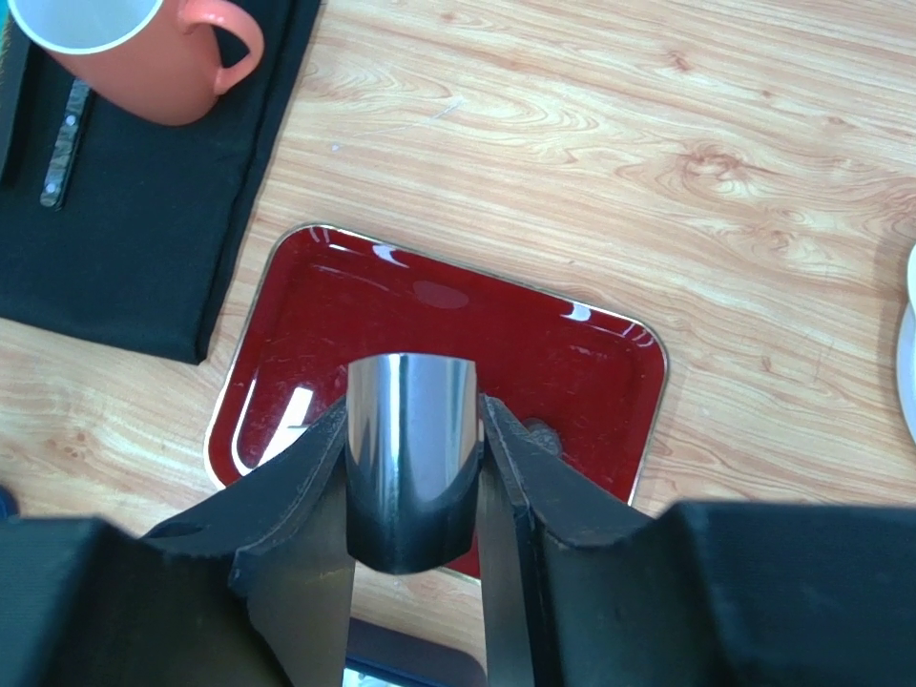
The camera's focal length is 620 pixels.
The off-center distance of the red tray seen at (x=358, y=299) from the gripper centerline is 35 mm left.
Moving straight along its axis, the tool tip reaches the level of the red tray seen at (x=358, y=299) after 176 mm.
